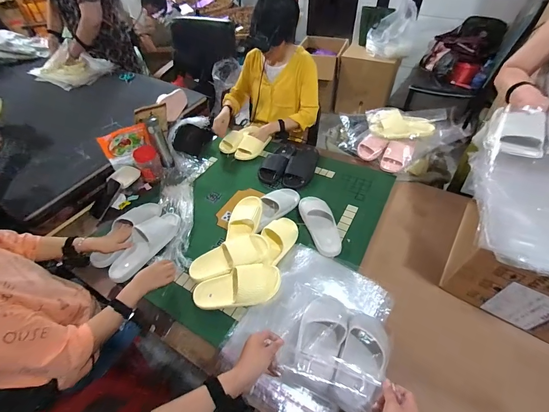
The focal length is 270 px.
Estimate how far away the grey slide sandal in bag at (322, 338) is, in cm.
63.0
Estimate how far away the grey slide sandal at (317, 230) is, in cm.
91.9
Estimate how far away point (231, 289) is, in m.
0.75
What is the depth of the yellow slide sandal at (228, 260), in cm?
83.3
